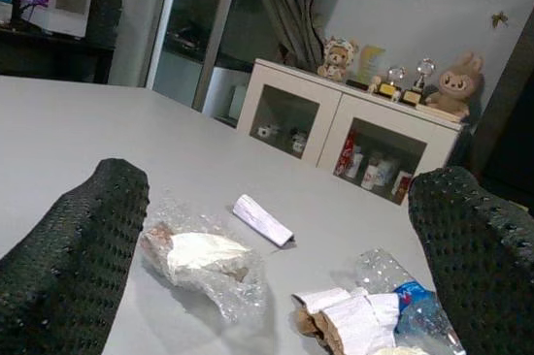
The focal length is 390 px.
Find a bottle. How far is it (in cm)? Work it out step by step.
Pixel: (381, 274)
Edges: (360, 256), (411, 301)
Span in the image = √((411 − 360)² + (301 − 256)²) = 68 px
Real span ≈ 7.6 cm
Depth = focal length × real span ÷ span in the image = 390 × 7.6 ÷ 68 = 43.6 cm
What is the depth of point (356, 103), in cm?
124.4
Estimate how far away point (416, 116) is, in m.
1.153
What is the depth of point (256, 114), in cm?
145.5
